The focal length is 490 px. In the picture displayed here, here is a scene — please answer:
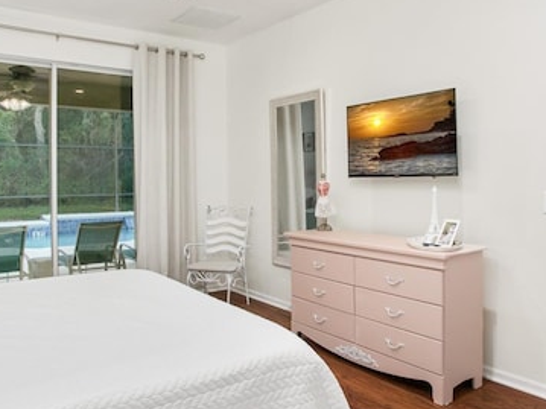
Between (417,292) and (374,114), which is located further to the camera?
(374,114)

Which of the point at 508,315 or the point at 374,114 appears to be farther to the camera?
the point at 374,114

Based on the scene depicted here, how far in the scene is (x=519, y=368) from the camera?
2.91 meters

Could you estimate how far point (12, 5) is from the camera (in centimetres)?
419

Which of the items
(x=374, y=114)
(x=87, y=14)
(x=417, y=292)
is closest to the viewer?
(x=417, y=292)

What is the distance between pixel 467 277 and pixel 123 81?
12.6ft

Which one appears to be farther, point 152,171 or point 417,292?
point 152,171

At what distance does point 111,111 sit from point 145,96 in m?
0.39

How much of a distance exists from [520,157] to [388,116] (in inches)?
38.2

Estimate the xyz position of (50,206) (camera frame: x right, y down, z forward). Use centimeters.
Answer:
(-204, 0, 462)

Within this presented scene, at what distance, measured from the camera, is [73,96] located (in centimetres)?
473

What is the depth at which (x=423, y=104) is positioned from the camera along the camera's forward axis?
318 centimetres

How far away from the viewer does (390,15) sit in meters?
3.52

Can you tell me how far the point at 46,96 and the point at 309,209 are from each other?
2.66m

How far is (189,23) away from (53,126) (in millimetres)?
1588

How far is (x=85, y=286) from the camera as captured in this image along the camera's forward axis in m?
2.81

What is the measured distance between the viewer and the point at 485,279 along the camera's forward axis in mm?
3049

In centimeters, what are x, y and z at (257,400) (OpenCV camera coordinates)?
(-5, 65, 169)

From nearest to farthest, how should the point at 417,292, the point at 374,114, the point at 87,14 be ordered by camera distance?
the point at 417,292
the point at 374,114
the point at 87,14

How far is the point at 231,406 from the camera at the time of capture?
5.38ft

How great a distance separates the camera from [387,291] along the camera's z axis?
3.02 m

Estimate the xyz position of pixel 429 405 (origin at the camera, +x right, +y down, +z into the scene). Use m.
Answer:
(0.87, 1.11, 2.77)

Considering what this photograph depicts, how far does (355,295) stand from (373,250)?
0.37 metres
